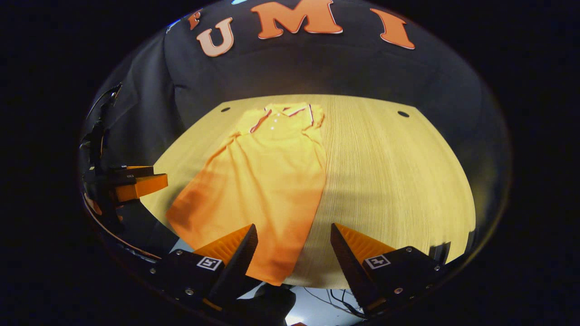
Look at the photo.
Question: Determine whether the spot at pixel 180,213 is positioned at a distance of less than 0.6 m from the camera. Return a boolean.
Answer: True

Question: Need depth of the spot at pixel 320,243 from the camera.
Answer: Approximately 0.185 m

Question: How far is the spot at pixel 331,165 from me, looking through this camera?
Answer: Approximately 0.297 m

Question: what is distance of the spot at pixel 362,181 to the camera
Answer: Approximately 0.252 m

Question: Quick one: depth of the spot at pixel 357,126?
Answer: Approximately 0.399 m

Question: Report the depth value at the spot at pixel 231,206.
Answer: Approximately 0.244 m

Question: What's the depth to the spot at pixel 228,201?
Answer: Approximately 0.253 m

